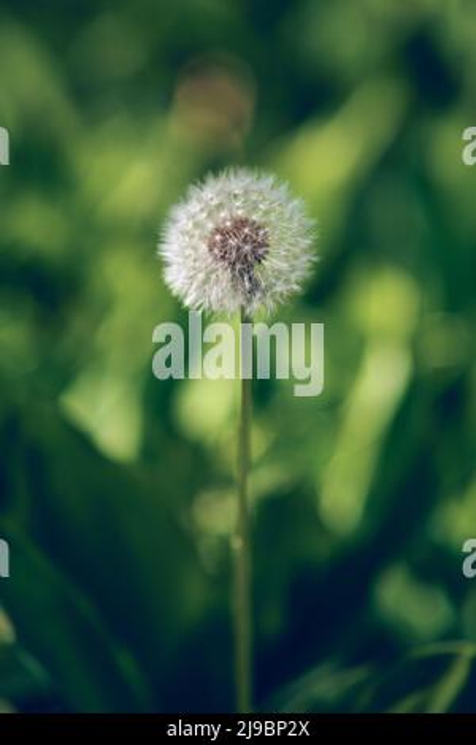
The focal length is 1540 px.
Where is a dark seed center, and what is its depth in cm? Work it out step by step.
Location: (238, 244)
Edge pixels: (210, 233), (265, 254)
Span in the image = √((265 - 210)² + (254 - 233)²) = 59 px
Actual span ≈ 1.7 cm
Distance from the camera = focal length × actual span / span in the image = 1540 × 1.7 / 59 = 44.4 cm
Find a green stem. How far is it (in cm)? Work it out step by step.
Location: (243, 552)
Edge pixels: (243, 314), (243, 710)
Span in the image = 710 - 314 = 396 px
Actual span ≈ 11.9 cm
Distance from the camera = focal length × actual span / span in the image = 1540 × 11.9 / 396 = 46.3 cm
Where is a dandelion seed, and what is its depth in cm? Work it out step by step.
Location: (237, 244)
Edge pixels: (165, 270), (308, 219)
Span in the image = √((308 - 165)² + (270 - 219)²) = 152 px
Actual span ≈ 4.3 cm
Distance from the camera = focal length × actual span / span in the image = 1540 × 4.3 / 152 = 43.6 cm
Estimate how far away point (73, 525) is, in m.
0.515
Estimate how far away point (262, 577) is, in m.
0.547
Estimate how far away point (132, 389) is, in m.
0.596
